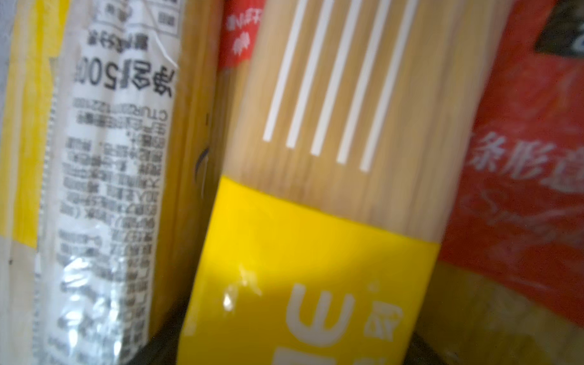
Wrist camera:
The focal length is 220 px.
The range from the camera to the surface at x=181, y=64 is 6.5 centimeters.
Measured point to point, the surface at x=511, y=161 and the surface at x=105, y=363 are 13.9 centimeters apart.
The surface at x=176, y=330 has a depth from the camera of 6.7 centimeters.
